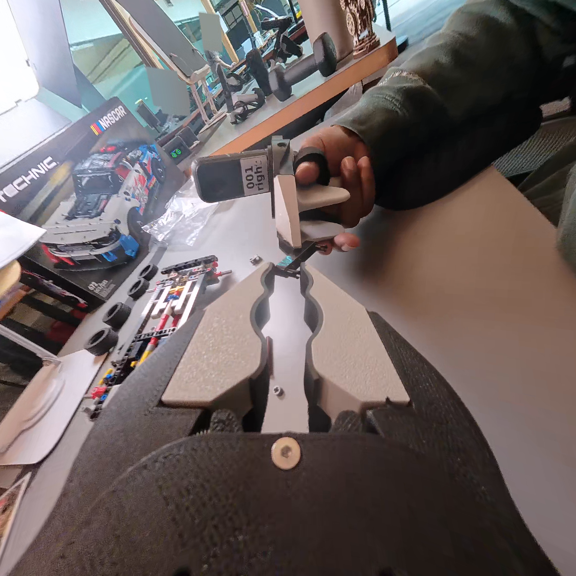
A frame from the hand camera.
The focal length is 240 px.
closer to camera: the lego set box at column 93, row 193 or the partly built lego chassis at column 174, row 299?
partly built lego chassis
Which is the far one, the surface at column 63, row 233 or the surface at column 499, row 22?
surface at column 63, row 233
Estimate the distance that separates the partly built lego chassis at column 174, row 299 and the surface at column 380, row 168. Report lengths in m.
0.280
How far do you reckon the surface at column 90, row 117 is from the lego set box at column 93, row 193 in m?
0.154
